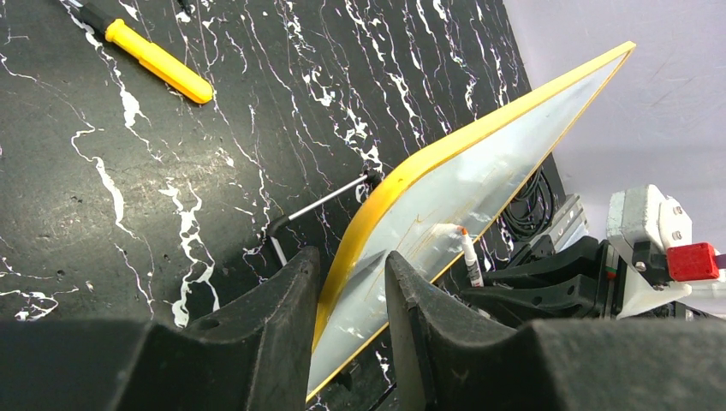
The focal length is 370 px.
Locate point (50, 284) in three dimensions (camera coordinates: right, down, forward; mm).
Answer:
(-198, 49, 236)

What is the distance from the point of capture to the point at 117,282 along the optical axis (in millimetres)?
260

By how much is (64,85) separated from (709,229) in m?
0.954

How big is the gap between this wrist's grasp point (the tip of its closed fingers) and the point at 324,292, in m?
0.026

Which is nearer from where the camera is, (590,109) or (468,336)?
(468,336)

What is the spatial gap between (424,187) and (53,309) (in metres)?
0.254

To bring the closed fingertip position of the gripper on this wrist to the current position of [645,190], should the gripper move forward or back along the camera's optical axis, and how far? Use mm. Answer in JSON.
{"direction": "forward", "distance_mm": 73}

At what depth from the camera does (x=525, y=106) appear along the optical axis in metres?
0.156

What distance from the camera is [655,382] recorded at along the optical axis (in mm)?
30

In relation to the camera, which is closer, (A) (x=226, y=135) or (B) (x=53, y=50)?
(B) (x=53, y=50)

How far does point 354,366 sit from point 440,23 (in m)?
0.505

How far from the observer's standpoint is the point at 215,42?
331 mm

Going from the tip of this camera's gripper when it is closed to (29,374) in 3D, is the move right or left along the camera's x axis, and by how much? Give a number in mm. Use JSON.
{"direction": "left", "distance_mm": 25}

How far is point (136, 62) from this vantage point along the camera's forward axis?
0.287 m

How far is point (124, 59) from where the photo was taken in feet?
0.924

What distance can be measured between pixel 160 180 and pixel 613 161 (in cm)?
80.5

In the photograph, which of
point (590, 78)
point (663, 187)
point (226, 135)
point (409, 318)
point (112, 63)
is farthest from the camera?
point (663, 187)

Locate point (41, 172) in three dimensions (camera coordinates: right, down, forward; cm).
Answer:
(-20.7, -2.4, 24.0)

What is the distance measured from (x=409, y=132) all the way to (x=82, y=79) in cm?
34.8

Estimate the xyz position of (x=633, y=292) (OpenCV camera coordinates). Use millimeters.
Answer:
(174, 52, 230)

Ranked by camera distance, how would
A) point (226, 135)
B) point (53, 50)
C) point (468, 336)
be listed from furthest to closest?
point (226, 135) > point (53, 50) > point (468, 336)

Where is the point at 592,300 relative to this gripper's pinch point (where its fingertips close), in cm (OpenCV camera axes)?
(16.0, 4.4, 9.6)

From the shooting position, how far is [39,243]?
0.235 m

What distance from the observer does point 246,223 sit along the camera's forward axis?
328 mm

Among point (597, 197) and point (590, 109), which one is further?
point (597, 197)

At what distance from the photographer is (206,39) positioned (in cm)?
32.7

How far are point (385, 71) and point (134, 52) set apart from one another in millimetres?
290
